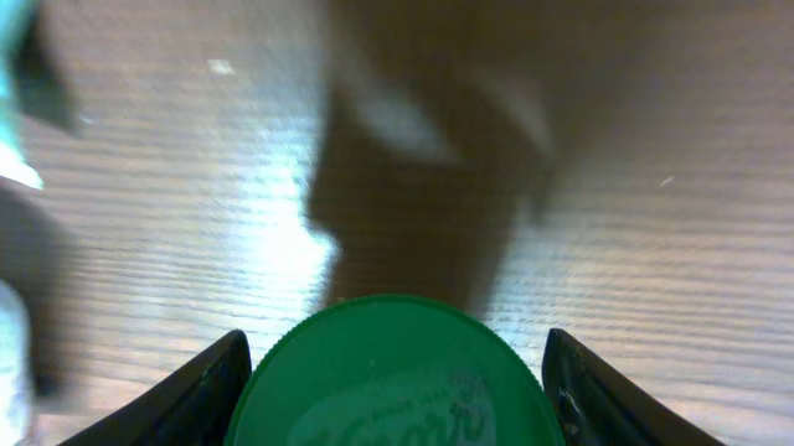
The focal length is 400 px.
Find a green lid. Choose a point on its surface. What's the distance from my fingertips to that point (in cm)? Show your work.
Where the fingertips would meet: pixel (392, 368), depth ~ 9.5 cm
Green lid: pixel (390, 372), depth ~ 7.5 cm
Forward = object depth - fingertip depth = 7.5 - 9.5 = -2.0 cm
Right of the fingertips ~ 0.0 cm
Down from the fingertips ~ -0.7 cm
Distance = sqrt(forward**2 + right**2 + down**2) = sqrt((-2.0)**2 + 0.0**2 + (-0.7)**2) = 2.1 cm
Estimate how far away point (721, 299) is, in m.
0.119
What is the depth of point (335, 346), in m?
0.077
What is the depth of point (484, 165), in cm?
10.6
